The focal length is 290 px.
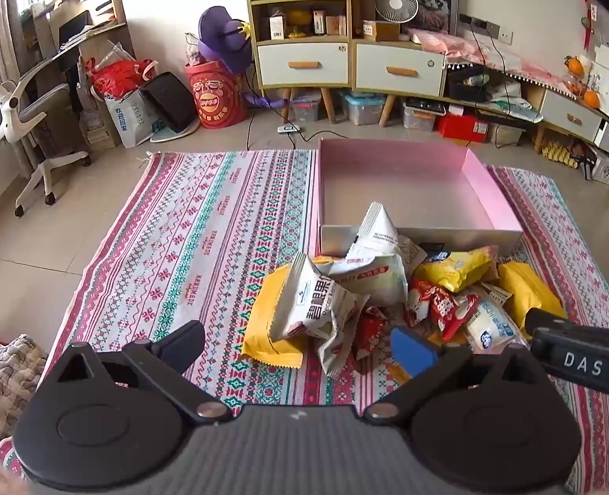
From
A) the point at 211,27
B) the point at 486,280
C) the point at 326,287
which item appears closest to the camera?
the point at 326,287

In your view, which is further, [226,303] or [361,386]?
[226,303]

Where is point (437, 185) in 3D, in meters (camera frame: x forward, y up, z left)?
(0.412, 0.098, -0.206)

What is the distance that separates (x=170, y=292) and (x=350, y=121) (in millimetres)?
1207

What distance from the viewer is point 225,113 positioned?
125.8 cm

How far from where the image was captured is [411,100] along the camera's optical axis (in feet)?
3.644

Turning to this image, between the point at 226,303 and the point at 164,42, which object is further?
the point at 164,42

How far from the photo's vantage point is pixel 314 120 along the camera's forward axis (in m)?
1.266

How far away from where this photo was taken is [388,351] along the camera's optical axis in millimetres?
247

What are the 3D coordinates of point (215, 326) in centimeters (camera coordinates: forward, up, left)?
(27.7, -7.9, 9.0)

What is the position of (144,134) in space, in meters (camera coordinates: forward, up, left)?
(1.308, 0.617, 0.855)

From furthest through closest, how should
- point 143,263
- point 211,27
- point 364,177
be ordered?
point 211,27
point 364,177
point 143,263

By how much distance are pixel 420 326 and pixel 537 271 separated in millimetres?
207

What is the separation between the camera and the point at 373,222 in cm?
27.4

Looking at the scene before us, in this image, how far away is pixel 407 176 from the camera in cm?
42.7

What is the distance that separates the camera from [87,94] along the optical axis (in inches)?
41.63

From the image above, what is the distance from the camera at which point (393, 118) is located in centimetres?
124.6

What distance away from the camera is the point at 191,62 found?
1.100 metres

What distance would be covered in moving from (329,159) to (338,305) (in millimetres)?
299

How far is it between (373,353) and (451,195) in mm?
278

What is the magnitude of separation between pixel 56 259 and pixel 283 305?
1.124 meters

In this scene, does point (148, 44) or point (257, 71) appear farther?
point (148, 44)

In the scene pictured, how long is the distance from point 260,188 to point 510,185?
17.14 inches
